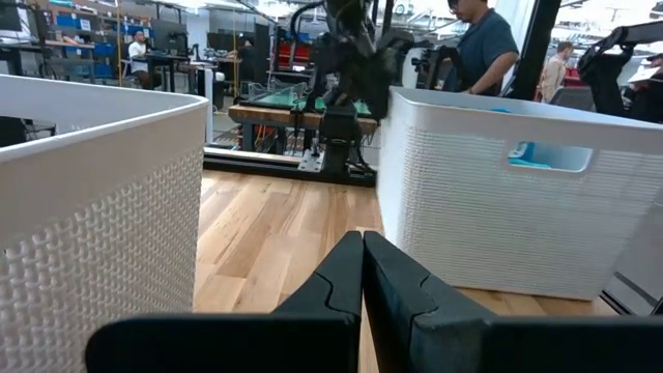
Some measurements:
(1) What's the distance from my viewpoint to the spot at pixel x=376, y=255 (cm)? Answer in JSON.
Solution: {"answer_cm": 8.5}
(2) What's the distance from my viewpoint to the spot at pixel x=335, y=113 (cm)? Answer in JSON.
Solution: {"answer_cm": 70.2}
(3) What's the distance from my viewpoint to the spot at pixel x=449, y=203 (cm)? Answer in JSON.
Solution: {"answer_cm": 36.3}
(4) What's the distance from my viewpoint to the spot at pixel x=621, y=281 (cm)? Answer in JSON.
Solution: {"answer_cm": 39.6}
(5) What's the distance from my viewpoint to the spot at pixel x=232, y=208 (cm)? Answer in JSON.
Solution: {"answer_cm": 58.0}
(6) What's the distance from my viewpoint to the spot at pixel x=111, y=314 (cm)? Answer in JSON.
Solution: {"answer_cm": 14.2}
